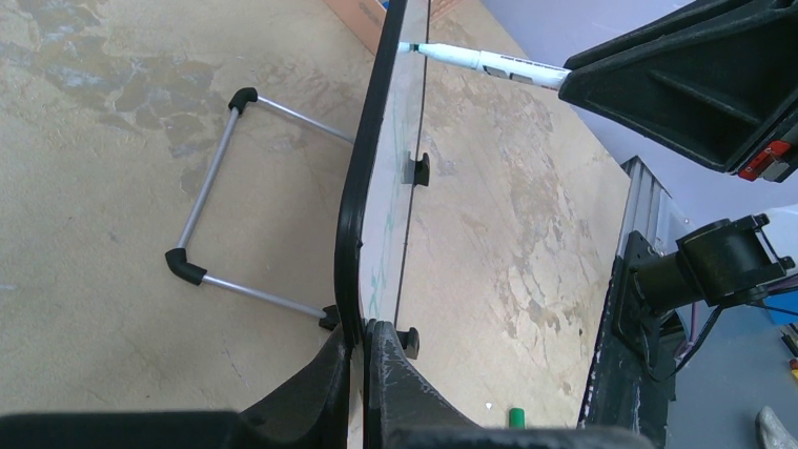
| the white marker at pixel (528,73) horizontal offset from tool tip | 7.1 centimeters to the right |
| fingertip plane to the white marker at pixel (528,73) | 12.2 centimeters |
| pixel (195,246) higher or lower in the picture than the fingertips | higher |
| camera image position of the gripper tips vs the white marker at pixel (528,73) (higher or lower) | lower |
